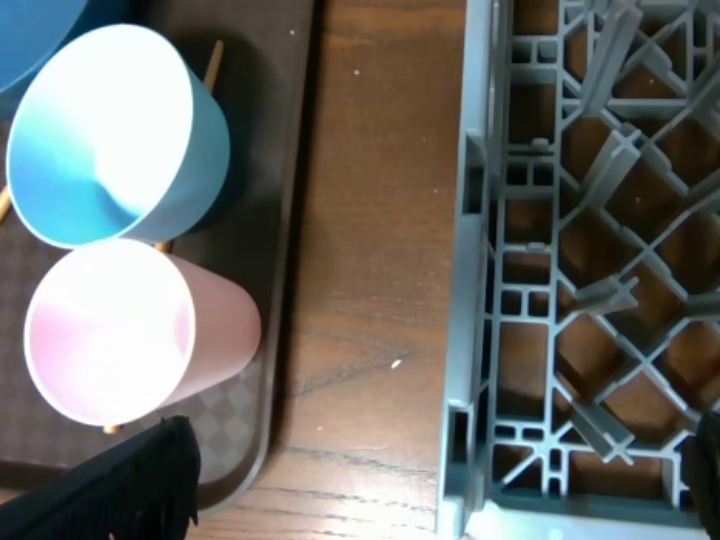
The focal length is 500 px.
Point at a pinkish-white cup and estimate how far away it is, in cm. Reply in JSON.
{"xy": [142, 326], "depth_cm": 25.4}
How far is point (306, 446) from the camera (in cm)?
27.4
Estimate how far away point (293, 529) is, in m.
0.269
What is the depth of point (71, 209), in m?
0.279
